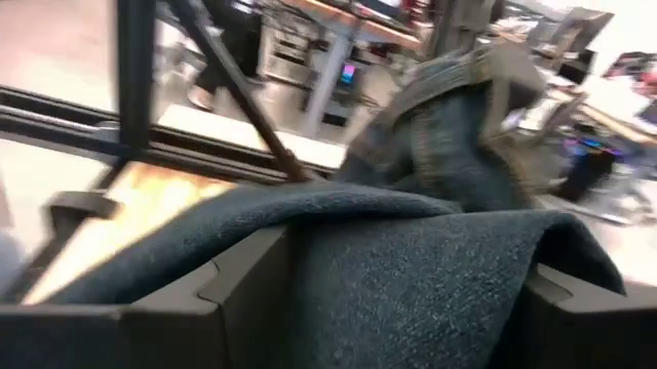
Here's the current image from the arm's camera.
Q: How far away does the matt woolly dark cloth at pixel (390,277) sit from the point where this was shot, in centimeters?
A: Roughly 8.0 centimetres from the viewpoint.
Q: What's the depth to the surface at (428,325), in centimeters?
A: It's 7.0 centimetres away.
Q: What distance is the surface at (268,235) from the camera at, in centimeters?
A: The camera is 9.0 centimetres from the surface at (268,235).
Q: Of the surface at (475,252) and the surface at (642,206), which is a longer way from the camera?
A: That would be the surface at (642,206).
